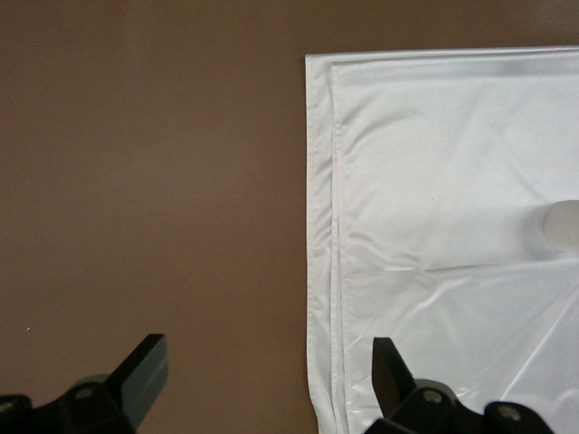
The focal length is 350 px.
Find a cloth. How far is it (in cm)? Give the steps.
Position in the image: (443, 153)
Edges: (308, 240), (545, 240)
Apparent size = 545 − 308 = 237 px
Actual size ≈ 40.6 cm
Depth = focal length × actual size / apparent size = 350 × 40.6 / 237 = 60.0 cm
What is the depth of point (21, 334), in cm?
63.8
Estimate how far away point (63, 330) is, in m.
0.635
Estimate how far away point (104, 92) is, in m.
0.598
